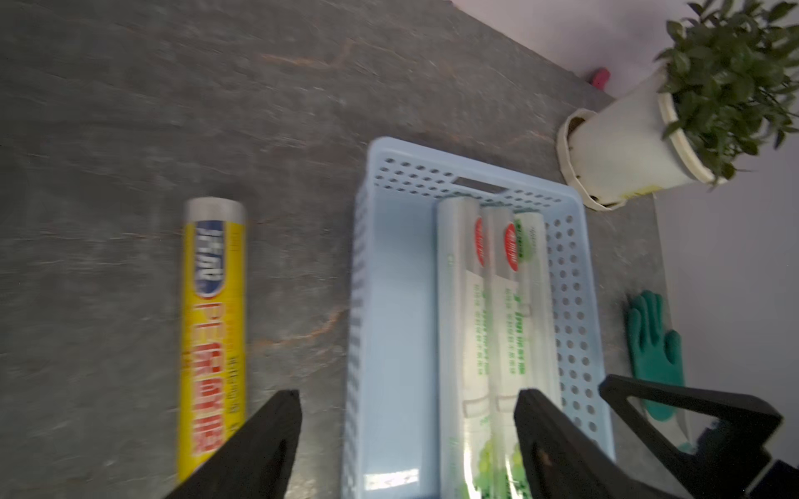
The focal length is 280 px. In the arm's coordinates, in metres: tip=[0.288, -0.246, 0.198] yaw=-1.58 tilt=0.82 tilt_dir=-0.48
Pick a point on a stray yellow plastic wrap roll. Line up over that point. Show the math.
Stray yellow plastic wrap roll: at (212, 356)
Where the gripper would land: (315, 351)
Offset right in the image ≈ -0.076 m
Offset up in the image ≈ 0.003 m
Image right, in the arm's axes = (cos(yaw), sin(yaw)) = (cos(-1.58), sin(-1.58)) = (-0.009, -1.000)
Image up, in the arm's axes = (-sin(yaw), cos(yaw)) = (1.000, -0.009)
Move = offset right × image right + offset up × image up = -0.076 × (-0.009, -1.000) + 0.003 × (1.000, -0.009) = (0.004, 0.076) m
Target = tip + move = (0.288, -0.246) + (0.004, 0.076) = (0.292, -0.170) m
Length of the move = √(0.004² + 0.076²) = 0.076 m
Already lined up (within 0.02 m)? 0.076 ≥ 0.02, so no
